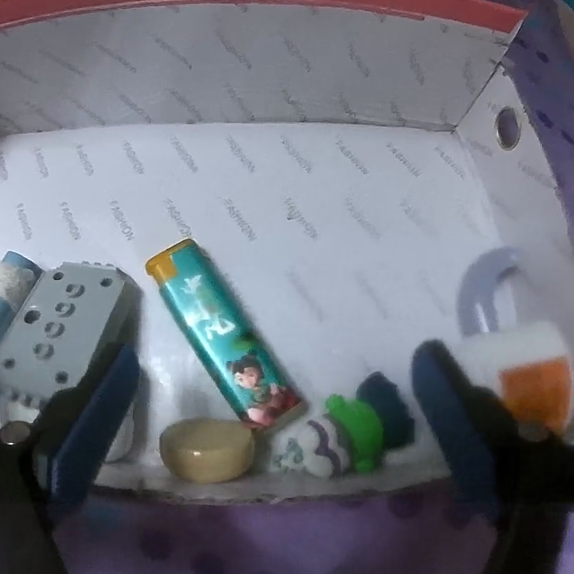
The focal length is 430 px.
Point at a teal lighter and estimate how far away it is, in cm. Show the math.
Position in the image: (225, 328)
Edge pixels: (196, 355), (249, 320)
Size in pixels = √((249 − 196)² + (355 − 320)²) = 64 px
Actual size ≈ 2.3 cm
Depth = focal length × actual size / size in pixels = 430 × 2.3 / 64 = 15.5 cm
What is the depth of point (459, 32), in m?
0.147
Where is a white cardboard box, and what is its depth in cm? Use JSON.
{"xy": [208, 73], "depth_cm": 17.9}
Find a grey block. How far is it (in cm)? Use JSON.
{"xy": [66, 328], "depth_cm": 13.5}
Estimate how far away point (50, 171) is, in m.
0.192
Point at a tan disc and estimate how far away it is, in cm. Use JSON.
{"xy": [208, 450], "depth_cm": 11.5}
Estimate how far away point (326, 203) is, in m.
0.186
